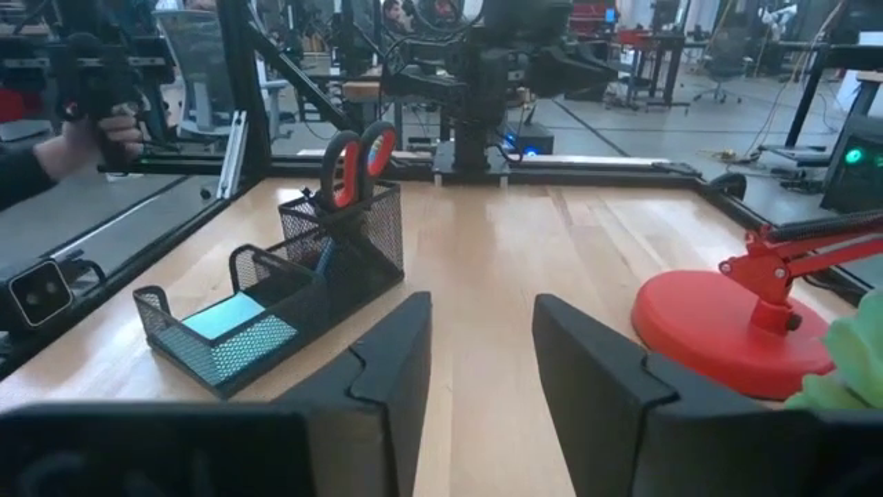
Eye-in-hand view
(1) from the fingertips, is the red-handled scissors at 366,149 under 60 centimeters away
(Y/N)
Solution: Y.
